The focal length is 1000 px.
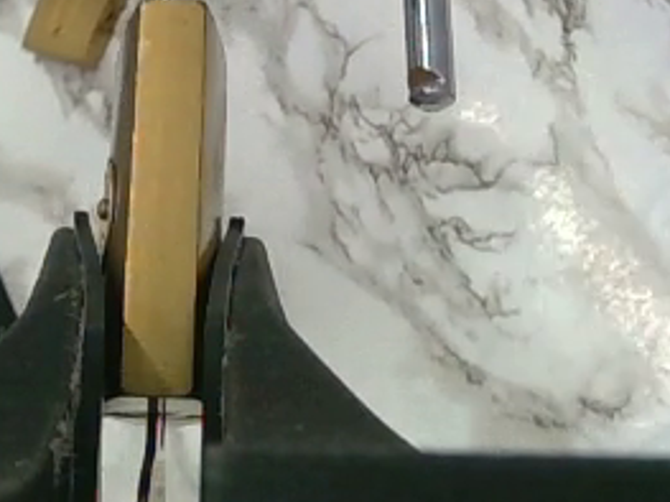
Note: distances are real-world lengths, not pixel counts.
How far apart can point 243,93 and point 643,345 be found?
0.213 m

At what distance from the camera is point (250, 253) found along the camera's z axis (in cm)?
13.7

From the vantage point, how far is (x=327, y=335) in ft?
1.448

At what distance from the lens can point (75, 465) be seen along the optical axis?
0.083 meters

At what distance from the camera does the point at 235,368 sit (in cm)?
9.6

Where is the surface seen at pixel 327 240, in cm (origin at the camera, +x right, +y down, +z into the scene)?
(-0.4, -0.5, 45.2)

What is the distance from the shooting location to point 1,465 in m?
0.072

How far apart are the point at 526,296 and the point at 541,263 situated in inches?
0.59

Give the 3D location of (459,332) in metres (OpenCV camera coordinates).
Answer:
(0.050, 0.032, 0.424)

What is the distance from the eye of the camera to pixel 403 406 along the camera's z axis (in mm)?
424

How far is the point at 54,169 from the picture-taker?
511 mm

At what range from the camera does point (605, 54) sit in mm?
433

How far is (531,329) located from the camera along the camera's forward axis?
41.5cm

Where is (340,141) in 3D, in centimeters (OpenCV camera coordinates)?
(0.2, -5.1, 46.3)

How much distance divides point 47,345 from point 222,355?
0.018m

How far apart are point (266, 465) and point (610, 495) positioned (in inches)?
0.52
